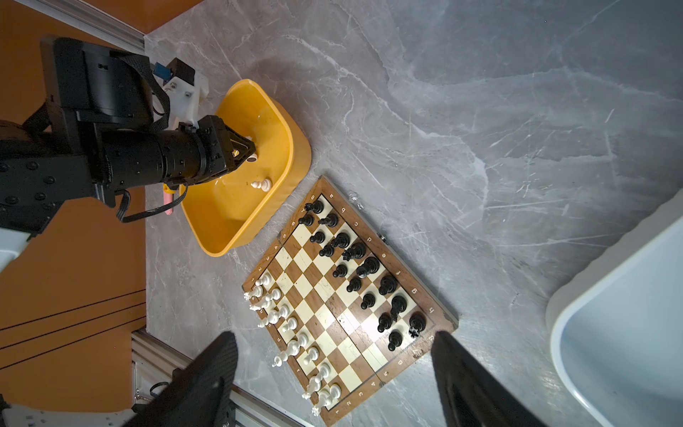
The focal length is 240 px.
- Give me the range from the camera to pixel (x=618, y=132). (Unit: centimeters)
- 21 centimeters.
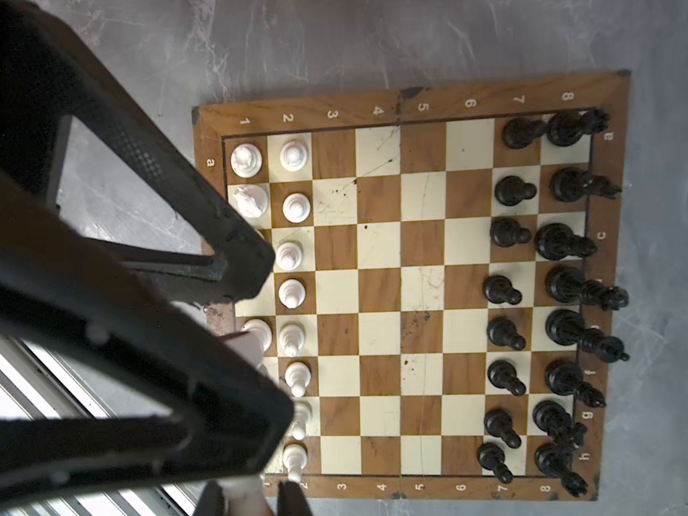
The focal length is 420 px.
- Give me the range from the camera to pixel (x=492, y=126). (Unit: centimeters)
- 26 centimeters.
